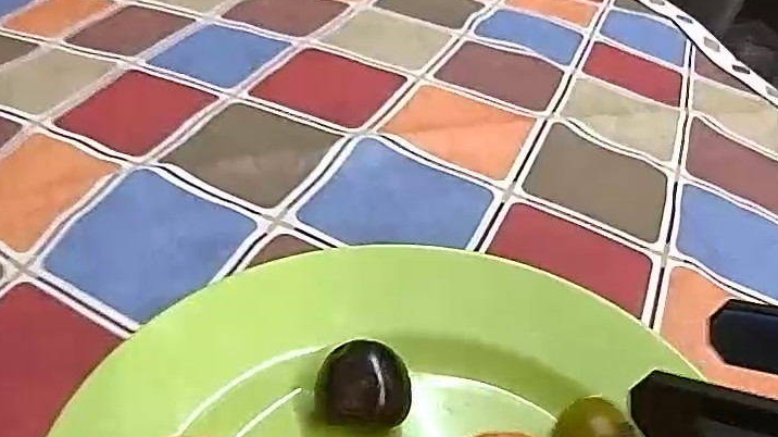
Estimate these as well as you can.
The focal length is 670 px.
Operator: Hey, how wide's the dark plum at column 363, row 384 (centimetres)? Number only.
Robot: 2.7
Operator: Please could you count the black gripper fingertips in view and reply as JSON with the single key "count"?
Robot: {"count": 2}
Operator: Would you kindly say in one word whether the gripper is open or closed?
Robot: Open
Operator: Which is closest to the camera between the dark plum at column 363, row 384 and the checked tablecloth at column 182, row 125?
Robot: dark plum
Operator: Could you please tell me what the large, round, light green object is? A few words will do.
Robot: A plate
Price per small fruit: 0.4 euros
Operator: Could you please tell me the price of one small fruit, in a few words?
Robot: 0.4 euros
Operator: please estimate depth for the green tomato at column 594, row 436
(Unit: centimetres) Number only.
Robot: 17.6
